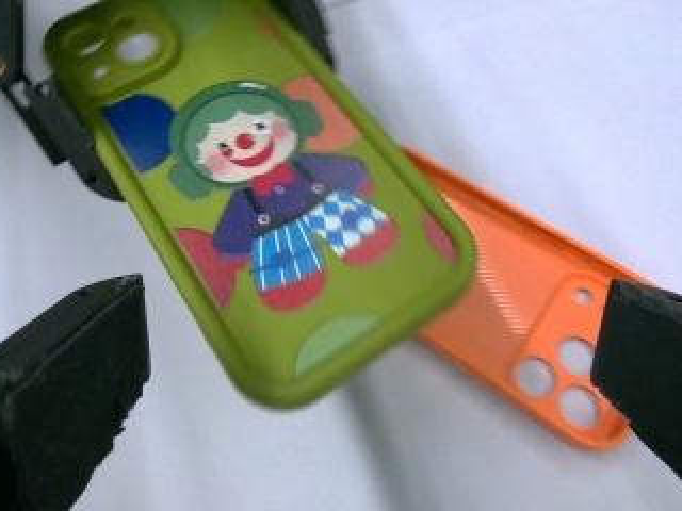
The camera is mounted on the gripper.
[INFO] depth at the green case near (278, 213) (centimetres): 13.0
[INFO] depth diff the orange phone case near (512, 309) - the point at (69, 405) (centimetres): 14.6
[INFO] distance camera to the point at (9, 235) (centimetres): 22.2
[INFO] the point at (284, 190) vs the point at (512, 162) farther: point at (512, 162)
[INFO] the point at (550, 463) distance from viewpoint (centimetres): 18.3
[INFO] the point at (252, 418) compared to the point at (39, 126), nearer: point at (39, 126)
